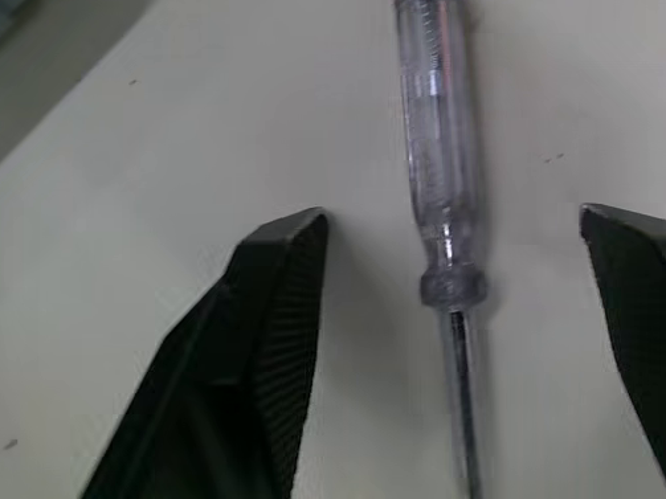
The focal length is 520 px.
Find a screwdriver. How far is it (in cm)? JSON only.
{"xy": [442, 162], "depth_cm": 9.9}
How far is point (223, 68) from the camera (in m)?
0.109
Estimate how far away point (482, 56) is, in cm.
10.9
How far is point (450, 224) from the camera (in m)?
0.098
